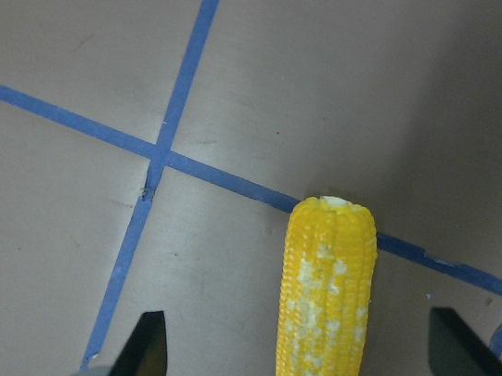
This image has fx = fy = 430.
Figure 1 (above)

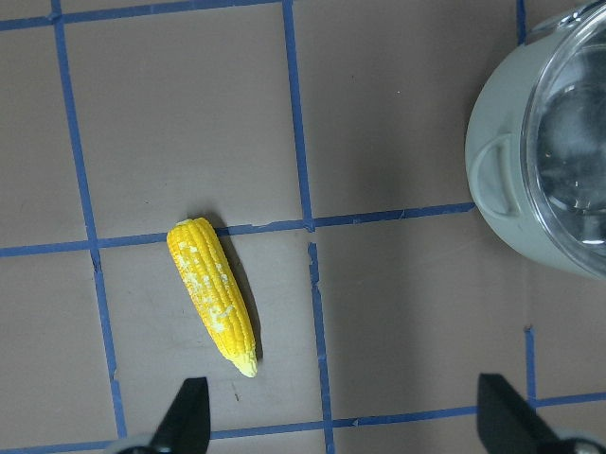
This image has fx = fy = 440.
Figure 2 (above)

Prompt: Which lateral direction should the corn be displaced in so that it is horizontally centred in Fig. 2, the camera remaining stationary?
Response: right

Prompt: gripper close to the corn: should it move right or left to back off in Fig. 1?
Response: left

